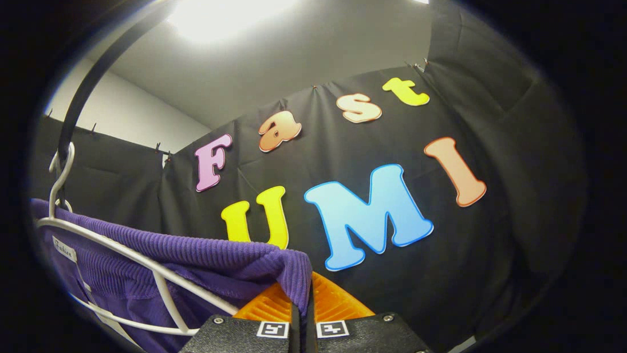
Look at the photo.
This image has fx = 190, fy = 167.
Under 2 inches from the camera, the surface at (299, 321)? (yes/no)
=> No
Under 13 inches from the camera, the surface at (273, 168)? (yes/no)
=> No
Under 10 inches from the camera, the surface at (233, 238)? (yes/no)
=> No
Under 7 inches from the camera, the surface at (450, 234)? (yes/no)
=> No
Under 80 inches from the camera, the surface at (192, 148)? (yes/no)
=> Yes
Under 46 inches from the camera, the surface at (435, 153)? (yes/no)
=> Yes
